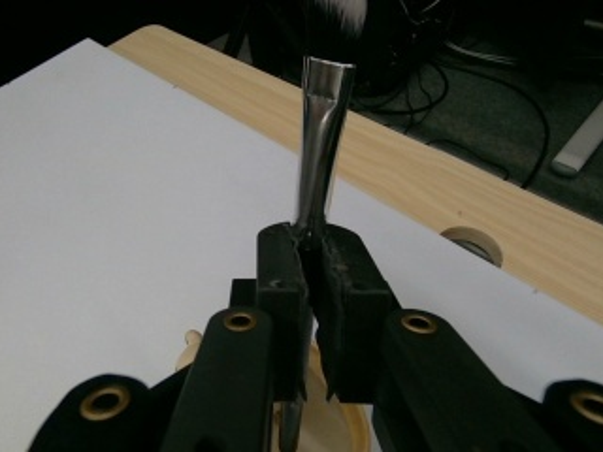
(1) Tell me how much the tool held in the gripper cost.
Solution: The photo can't show what it cost.
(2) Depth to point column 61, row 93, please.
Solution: Roughly 46.1 cm
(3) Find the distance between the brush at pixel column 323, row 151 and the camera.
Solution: Roughly 8.8 cm
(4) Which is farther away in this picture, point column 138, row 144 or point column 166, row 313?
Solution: Point column 138, row 144
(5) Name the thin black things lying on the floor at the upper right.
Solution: Black cables
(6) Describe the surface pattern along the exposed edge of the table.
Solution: It has a light wood-grain pattern.
